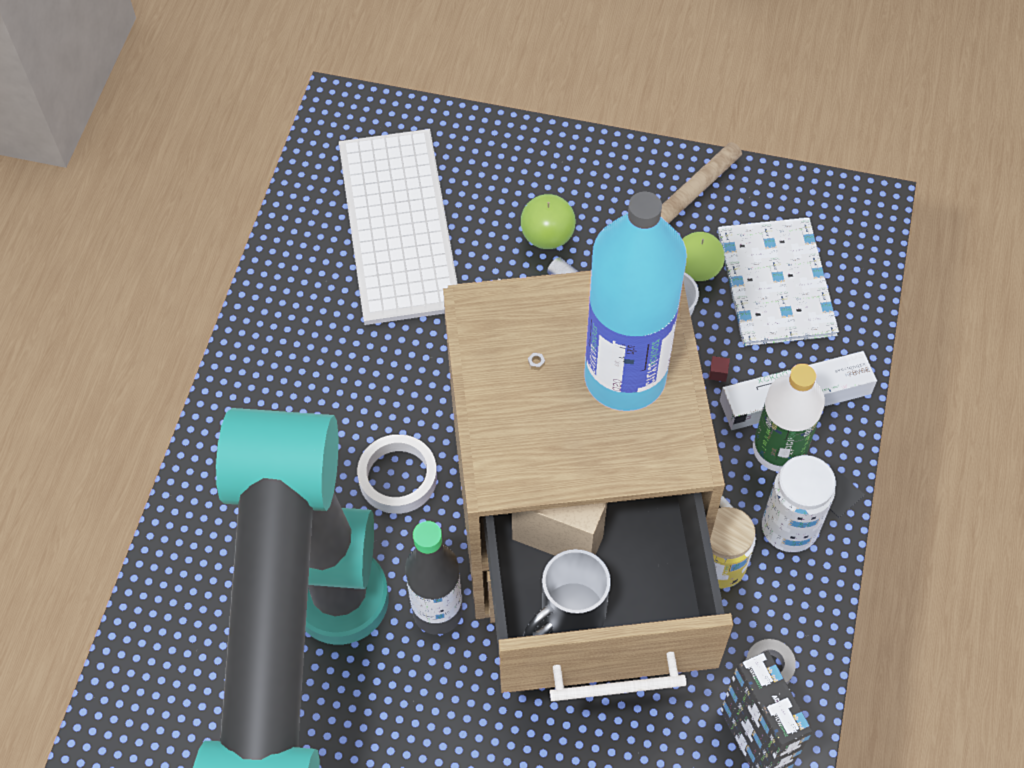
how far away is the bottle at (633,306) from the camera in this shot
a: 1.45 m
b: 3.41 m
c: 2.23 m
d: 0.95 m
a
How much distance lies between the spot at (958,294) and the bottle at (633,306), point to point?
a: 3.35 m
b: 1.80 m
b
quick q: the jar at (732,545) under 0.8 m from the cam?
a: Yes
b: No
b
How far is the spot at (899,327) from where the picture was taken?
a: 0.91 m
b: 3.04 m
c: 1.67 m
b
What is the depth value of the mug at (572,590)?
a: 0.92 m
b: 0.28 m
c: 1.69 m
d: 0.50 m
c
